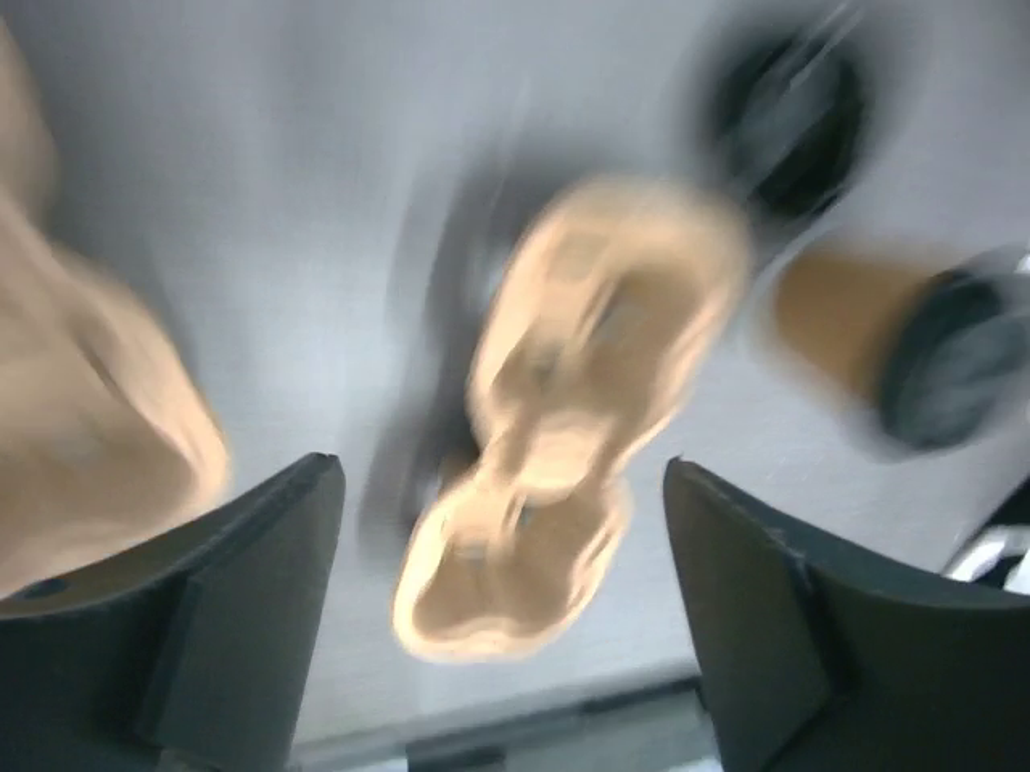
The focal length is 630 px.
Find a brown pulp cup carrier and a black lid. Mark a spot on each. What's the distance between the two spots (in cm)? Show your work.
Brown pulp cup carrier: at (623, 282), depth: about 27.8 cm
Black lid: at (956, 357), depth: about 26.7 cm
Gap across the image: about 14.5 cm
Depth gap = 27.8 - 26.7 = 1.1 cm
Straight-line distance = sqrt(gap across the image^2 + depth gap^2) = sqrt(14.5^2 + 1.1^2) = 14.5 cm
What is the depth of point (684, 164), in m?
0.295
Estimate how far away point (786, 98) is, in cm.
29.2
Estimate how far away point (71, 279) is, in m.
0.185
